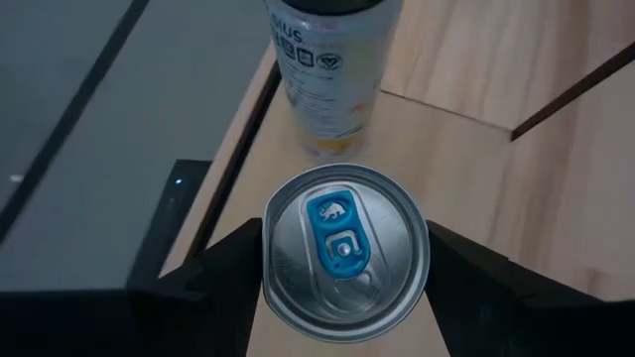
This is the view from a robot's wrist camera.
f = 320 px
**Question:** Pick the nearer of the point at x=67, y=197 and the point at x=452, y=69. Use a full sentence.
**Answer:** Of the point at x=67, y=197 and the point at x=452, y=69, nearest the camera position is the point at x=452, y=69.

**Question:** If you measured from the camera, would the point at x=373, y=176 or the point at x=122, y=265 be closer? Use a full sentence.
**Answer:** Of the point at x=122, y=265 and the point at x=373, y=176, the one nearer the lens is the point at x=373, y=176.

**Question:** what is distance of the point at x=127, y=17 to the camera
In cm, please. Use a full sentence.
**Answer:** From where the picture was taken, the point at x=127, y=17 is about 135.7 cm away.

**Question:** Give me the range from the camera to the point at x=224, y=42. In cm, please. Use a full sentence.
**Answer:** The camera sees the point at x=224, y=42 at a depth of 131.5 cm.

